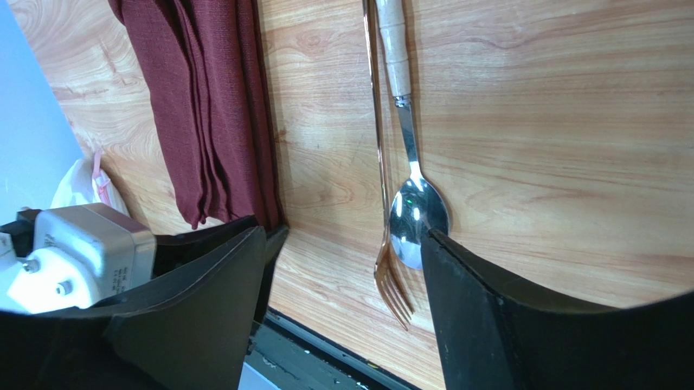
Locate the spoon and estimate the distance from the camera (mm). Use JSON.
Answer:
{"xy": [417, 213], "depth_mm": 194}

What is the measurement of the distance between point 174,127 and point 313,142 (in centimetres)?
16.9

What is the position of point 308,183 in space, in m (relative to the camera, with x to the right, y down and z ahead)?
(-0.025, -0.008, 0.257)

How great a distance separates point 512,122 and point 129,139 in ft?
1.557

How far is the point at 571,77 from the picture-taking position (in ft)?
0.423

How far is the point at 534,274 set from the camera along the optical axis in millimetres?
172

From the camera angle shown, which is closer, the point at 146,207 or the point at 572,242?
the point at 572,242

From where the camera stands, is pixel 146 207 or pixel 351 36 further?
pixel 146 207

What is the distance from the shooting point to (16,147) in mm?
608

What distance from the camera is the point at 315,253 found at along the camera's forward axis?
29.0 cm

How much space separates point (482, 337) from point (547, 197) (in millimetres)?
97

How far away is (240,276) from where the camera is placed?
0.115 meters

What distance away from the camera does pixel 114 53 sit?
1.235ft

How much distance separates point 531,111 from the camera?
0.468ft

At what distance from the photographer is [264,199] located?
0.278 meters

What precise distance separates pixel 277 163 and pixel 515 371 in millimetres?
228

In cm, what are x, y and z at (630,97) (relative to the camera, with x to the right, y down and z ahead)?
(10.1, -3.4, 12.1)
